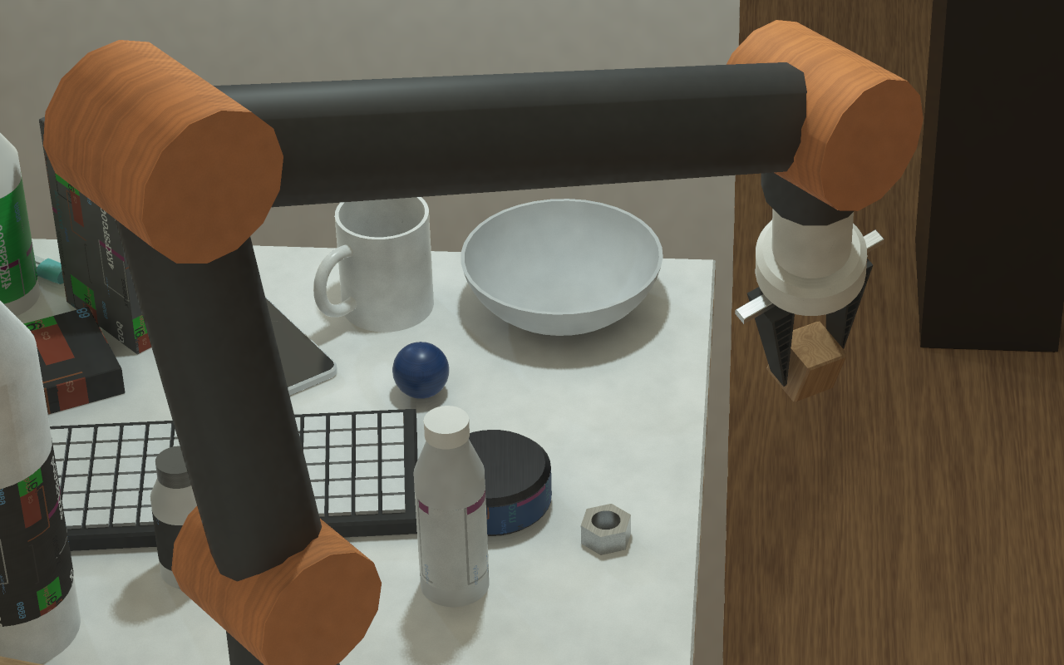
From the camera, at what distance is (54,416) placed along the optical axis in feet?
6.72

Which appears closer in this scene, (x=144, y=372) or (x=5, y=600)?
(x=5, y=600)

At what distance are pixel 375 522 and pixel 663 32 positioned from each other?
0.70 meters

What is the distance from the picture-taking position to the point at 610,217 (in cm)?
217.1

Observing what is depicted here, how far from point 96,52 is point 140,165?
8.7cm

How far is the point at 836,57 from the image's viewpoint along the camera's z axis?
162.6 centimetres

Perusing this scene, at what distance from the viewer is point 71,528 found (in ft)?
6.30

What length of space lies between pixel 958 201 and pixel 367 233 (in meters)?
1.33

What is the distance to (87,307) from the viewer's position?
83.29 inches

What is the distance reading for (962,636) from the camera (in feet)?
9.90

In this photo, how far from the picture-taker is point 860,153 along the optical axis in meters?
1.62

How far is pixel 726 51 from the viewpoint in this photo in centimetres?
245.1

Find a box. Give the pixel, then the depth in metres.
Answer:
(75, 361), 2.061 metres

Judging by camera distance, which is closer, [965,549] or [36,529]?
[36,529]

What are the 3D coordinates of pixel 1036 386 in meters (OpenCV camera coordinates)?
(0.625, 0.066, 3.377)

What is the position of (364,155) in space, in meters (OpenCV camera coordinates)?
(-0.089, -0.094, 1.445)

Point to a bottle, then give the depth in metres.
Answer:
(450, 511), 1.816 metres

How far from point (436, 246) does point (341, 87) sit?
3.786 feet

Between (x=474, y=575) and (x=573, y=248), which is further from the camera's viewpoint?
(x=573, y=248)
